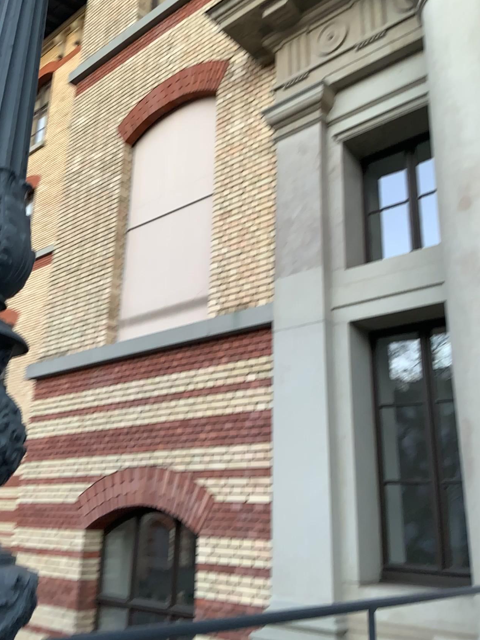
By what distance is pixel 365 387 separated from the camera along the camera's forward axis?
494 cm

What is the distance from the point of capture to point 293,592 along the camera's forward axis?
453cm

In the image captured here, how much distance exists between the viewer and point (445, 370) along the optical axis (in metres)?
4.72

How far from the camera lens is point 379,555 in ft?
15.2

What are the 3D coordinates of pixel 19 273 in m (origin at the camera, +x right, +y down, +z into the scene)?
(-0.44, -0.09, 1.21)

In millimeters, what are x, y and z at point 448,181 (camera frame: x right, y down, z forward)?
(1285, -854, 3739)

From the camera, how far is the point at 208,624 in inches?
54.3

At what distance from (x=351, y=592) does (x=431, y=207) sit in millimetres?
2940

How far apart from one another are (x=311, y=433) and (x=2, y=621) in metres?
4.01

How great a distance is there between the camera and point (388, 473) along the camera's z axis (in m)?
4.77

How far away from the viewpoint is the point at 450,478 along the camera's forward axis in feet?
14.7

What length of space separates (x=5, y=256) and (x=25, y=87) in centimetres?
41

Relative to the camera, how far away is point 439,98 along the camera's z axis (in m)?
3.97

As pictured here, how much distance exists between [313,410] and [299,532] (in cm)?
93

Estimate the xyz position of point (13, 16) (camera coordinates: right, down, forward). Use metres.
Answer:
(-0.52, -0.69, 1.36)

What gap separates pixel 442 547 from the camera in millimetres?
4387
